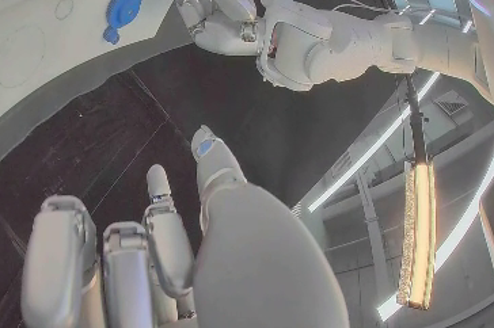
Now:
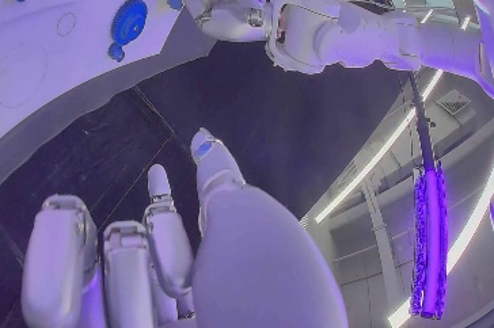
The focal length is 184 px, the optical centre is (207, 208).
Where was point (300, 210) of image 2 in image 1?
[292, 198]
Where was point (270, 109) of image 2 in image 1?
[265, 96]
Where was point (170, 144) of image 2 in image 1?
[164, 127]
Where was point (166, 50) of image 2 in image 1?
[160, 34]
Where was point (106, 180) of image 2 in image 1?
[100, 163]
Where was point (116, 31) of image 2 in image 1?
[111, 15]
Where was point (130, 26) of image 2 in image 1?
[126, 10]
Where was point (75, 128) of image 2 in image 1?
[69, 111]
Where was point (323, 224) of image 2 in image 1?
[316, 213]
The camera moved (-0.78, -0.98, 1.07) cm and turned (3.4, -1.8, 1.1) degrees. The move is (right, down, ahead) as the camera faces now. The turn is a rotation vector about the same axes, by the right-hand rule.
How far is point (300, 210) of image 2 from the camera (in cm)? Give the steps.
In image 1: (292, 198)
Lens distortion: too large to triangulate
Estimated depth: about 126.3 cm
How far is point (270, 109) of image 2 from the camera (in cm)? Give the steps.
In image 1: (265, 96)
Lens distortion: too large to triangulate
Estimated depth: about 97.5 cm
